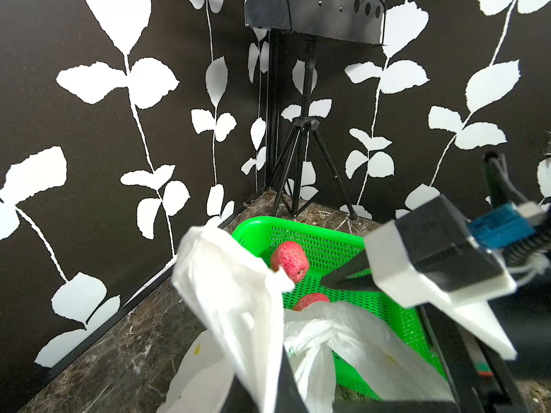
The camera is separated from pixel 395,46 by 0.59 meters.
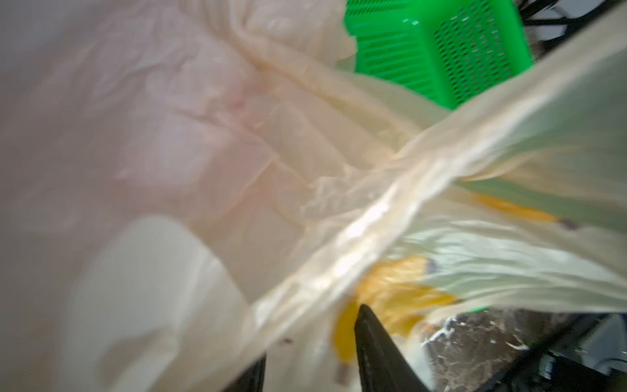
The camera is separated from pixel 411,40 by 0.35 meters.
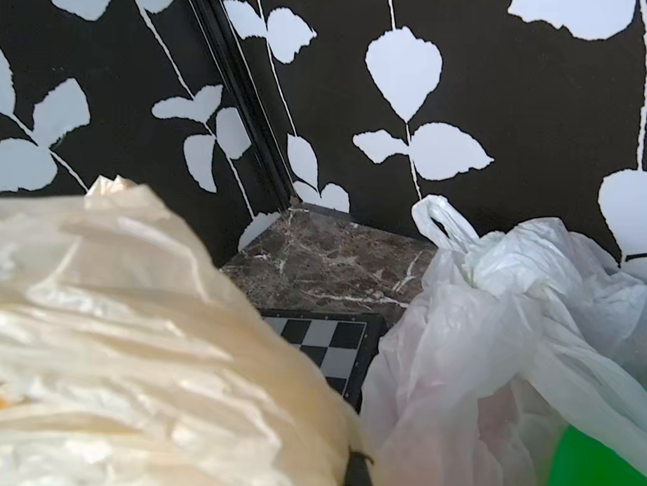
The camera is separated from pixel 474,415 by 0.25 meters.
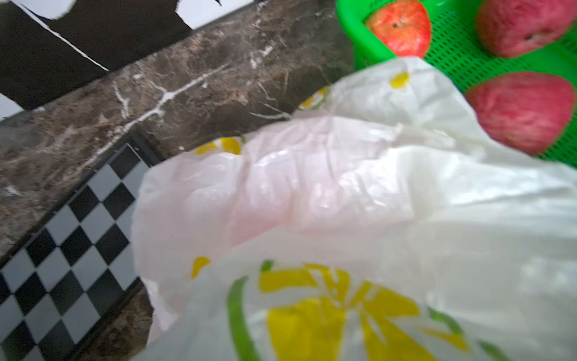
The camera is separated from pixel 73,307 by 0.21 meters.
